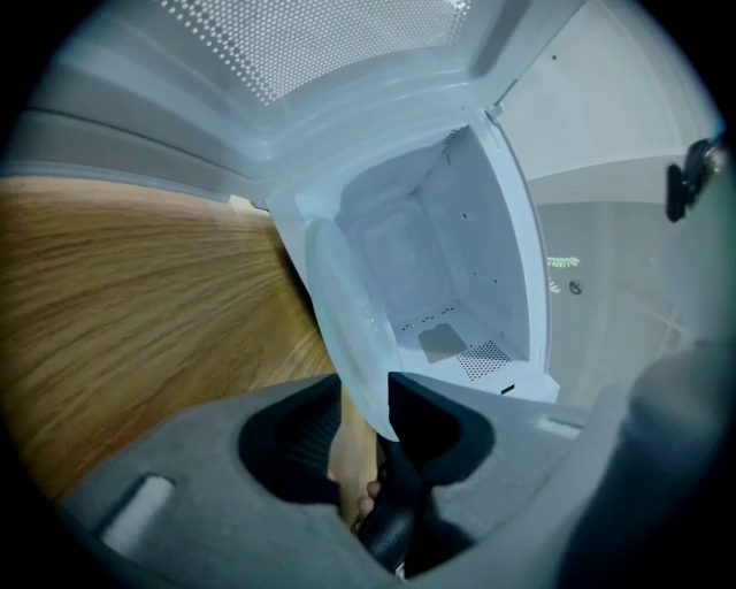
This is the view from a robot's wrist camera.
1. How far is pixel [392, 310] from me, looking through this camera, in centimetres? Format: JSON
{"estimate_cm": 42.9}
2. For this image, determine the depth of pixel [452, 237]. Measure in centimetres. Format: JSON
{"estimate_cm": 30.2}
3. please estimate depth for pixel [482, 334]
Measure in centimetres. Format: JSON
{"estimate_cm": 26.1}
